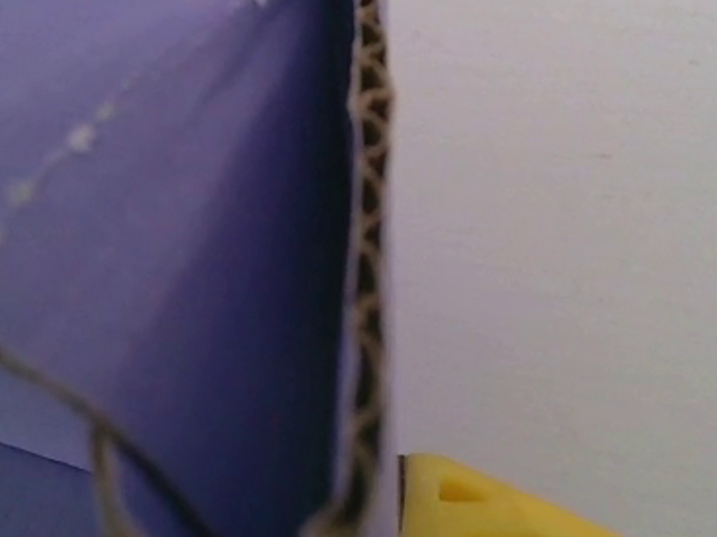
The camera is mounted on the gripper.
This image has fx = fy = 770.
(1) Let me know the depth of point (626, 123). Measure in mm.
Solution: 144
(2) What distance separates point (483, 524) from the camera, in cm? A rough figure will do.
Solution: 8
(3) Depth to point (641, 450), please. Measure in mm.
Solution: 136
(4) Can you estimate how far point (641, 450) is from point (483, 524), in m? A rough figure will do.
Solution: 0.07
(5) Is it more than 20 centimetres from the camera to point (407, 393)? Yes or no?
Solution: no
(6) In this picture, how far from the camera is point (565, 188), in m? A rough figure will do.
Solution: 0.14
